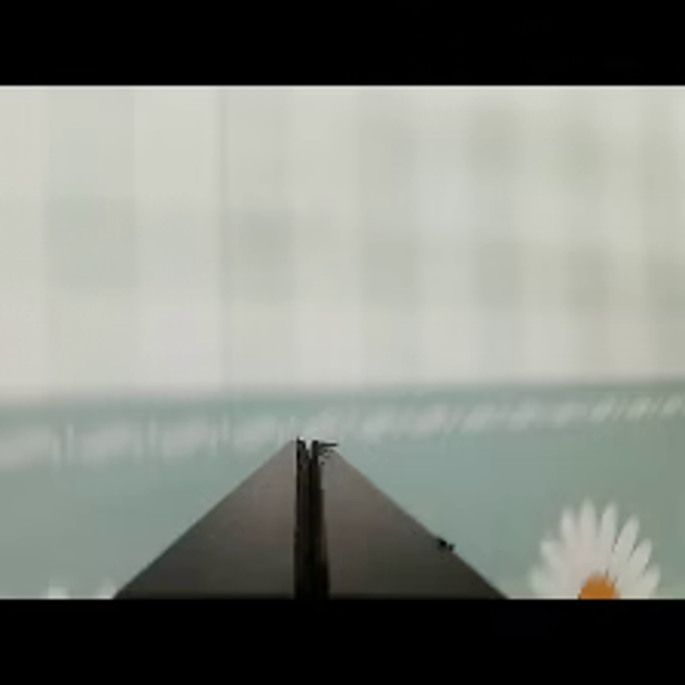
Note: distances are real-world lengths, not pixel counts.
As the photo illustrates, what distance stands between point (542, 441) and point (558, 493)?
0.033 m

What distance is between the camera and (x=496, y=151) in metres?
0.446

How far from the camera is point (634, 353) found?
0.495 m

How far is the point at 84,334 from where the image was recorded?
31.5 cm

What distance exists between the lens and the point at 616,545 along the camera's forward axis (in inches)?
18.33

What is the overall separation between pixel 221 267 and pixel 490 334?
17.1 centimetres

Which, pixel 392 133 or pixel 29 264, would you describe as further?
pixel 392 133

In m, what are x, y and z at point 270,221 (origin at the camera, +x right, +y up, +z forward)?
(-0.024, 0.066, 0.364)

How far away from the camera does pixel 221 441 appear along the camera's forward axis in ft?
1.126

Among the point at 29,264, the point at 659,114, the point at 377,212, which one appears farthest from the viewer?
the point at 659,114

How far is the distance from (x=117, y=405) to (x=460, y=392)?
193mm

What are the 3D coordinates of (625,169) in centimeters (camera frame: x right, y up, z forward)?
(21.2, 12.8, 50.9)

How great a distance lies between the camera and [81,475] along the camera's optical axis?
311 mm

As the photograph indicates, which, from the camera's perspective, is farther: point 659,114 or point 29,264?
point 659,114

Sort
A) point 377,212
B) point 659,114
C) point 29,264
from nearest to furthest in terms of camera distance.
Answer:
point 29,264
point 377,212
point 659,114

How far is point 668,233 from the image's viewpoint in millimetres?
527

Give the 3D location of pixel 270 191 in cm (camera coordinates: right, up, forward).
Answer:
(-2.4, 8.1, 36.5)

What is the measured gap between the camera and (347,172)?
38.9 centimetres

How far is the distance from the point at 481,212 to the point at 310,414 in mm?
167

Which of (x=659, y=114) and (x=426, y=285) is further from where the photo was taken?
(x=659, y=114)

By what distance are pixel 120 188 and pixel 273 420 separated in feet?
0.423

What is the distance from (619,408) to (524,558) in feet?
0.414

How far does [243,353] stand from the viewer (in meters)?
0.352
